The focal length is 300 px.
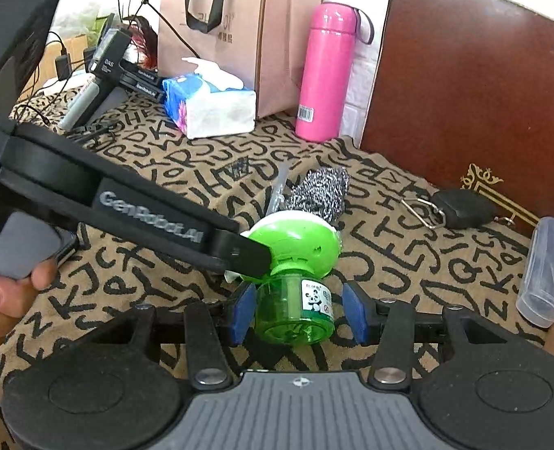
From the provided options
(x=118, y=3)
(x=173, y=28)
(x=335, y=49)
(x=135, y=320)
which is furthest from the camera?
(x=118, y=3)

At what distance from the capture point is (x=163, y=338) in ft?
0.28

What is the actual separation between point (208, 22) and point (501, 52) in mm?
403

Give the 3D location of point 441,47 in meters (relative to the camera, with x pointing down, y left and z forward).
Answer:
(-0.207, -0.189, 0.274)

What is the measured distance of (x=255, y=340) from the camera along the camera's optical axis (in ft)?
0.60

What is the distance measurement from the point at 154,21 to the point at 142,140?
0.45 metres

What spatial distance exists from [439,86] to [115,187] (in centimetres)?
36.1

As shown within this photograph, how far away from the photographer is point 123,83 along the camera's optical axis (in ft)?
1.29

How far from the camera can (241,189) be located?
0.952 feet

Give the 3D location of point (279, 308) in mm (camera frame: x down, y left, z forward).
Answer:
(36, -1, 130)

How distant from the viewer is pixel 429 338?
0.09m

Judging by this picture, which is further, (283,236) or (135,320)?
(283,236)

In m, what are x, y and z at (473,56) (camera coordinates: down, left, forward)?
(-0.189, -0.218, 0.250)

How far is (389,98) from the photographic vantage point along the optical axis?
35.7 centimetres

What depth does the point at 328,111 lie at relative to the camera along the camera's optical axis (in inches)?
15.13

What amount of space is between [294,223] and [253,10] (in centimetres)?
32.6

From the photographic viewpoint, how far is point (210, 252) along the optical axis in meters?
0.10

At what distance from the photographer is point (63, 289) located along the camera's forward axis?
0.20m

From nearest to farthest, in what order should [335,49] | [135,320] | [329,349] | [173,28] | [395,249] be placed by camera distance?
[135,320]
[329,349]
[395,249]
[335,49]
[173,28]

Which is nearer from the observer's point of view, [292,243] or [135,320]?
[135,320]

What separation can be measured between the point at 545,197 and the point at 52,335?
48.6 centimetres

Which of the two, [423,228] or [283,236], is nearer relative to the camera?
[283,236]

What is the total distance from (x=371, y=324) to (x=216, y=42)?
0.50 m
